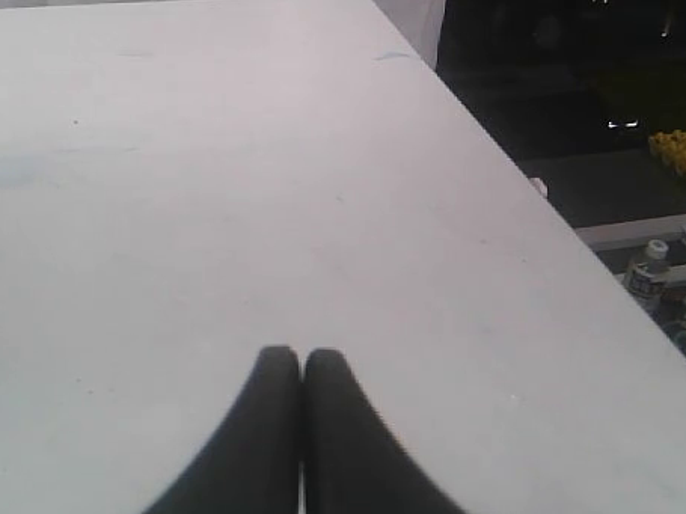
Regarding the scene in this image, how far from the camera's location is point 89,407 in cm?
32.0

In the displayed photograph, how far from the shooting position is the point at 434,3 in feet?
2.851

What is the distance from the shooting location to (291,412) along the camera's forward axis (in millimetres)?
95

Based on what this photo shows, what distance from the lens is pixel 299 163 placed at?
481 mm

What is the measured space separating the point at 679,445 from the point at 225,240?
9.41 inches

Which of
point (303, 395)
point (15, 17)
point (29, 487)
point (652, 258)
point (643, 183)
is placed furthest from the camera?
point (643, 183)

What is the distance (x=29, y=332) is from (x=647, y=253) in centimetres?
115.7

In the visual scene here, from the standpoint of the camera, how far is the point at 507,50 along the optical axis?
2.197 meters

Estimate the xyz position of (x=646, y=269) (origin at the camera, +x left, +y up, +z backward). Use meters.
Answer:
(-0.499, -0.018, -1.276)

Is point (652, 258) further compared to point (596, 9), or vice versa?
point (596, 9)

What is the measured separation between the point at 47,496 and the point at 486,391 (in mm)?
187

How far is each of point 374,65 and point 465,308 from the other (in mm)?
295

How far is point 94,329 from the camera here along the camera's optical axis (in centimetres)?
35.5

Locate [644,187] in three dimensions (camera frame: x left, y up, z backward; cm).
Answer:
(-64.6, 15.2, -164.6)

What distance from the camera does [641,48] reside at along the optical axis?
2262mm

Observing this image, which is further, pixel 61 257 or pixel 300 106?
pixel 300 106

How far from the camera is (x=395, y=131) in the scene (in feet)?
1.710

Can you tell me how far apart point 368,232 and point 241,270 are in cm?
7.8

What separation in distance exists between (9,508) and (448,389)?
0.185 meters

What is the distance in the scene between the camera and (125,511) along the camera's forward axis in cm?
28.4

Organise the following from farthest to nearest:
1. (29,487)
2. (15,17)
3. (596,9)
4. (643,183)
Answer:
(596,9)
(643,183)
(15,17)
(29,487)

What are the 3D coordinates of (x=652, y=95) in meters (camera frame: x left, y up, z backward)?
(-0.816, 0.430, -2.013)

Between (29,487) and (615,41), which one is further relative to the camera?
(615,41)
